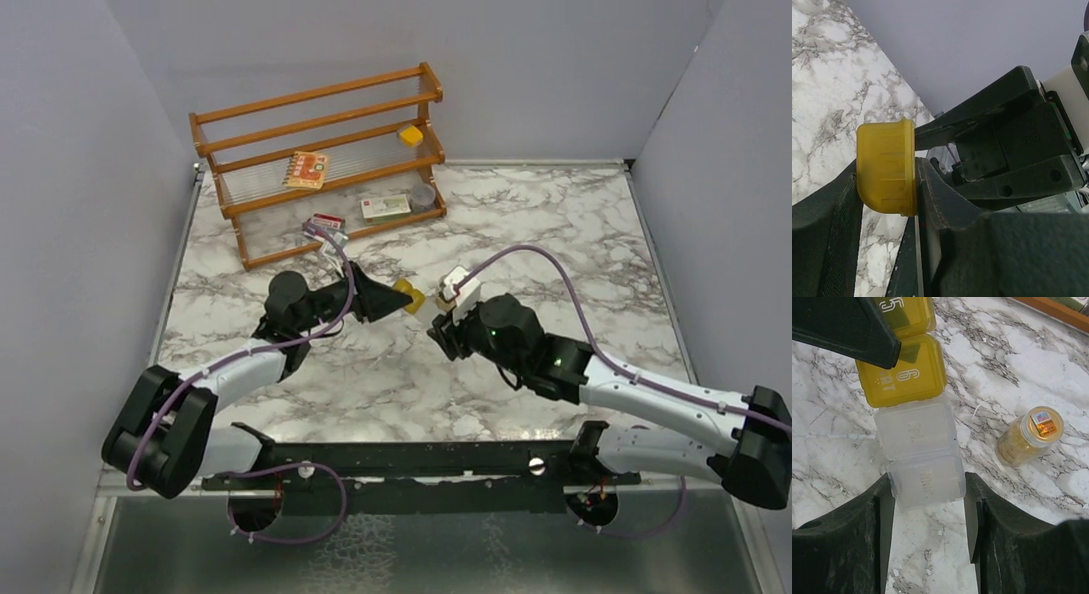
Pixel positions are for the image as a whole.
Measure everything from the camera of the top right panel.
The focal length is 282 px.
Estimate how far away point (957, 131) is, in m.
0.229
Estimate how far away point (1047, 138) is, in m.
0.190
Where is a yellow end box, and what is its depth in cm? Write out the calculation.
Location: (885, 163)
Edge pixels: (884, 122), (887, 213)
Size in the image = sqrt((887 - 884)**2 + (213 - 122)**2) = 91 px
Physical size ~ 3.6 cm
Depth = focal length * physical size / size in the image = 282 * 3.6 / 91 = 11.2 cm
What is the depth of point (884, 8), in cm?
70.4
